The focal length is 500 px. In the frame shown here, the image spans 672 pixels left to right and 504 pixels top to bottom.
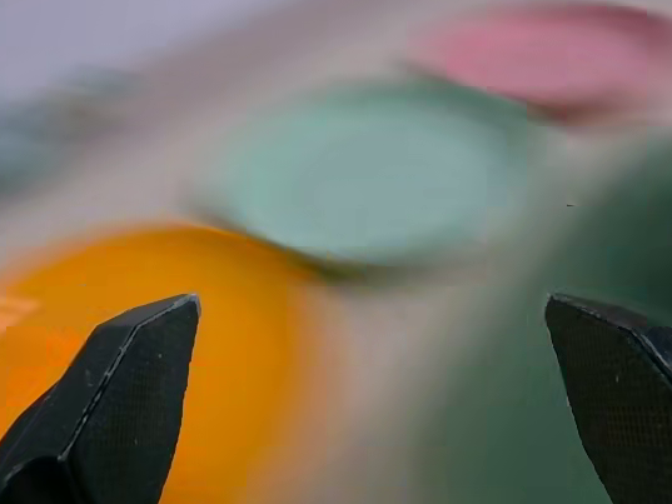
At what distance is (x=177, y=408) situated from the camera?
0.283 feet

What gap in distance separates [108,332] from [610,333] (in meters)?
0.079

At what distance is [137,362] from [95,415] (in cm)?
1.2

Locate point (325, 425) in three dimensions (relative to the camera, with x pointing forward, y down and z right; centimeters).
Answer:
(18.3, 6.5, -0.4)

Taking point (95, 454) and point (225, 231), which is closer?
point (95, 454)

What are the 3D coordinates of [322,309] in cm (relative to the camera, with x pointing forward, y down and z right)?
(22.4, 2.6, -0.6)

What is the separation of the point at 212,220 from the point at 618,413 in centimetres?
23.4

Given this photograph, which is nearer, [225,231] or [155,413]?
[155,413]

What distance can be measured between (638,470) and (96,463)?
0.075 metres

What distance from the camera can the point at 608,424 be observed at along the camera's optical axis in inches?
3.12

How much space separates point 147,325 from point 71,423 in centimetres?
2.1

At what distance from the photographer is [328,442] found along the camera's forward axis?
0.585 ft

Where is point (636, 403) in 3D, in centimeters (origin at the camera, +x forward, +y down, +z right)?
(7.2, 2.2, 4.4)

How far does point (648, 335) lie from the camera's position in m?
0.073

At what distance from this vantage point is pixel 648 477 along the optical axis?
69 mm

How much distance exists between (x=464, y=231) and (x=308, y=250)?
0.260ft

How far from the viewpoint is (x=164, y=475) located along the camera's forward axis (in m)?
0.079

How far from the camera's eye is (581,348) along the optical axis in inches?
3.45

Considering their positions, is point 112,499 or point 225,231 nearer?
point 112,499

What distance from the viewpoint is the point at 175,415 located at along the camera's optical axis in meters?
0.085

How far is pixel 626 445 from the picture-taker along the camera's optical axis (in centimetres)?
7.4
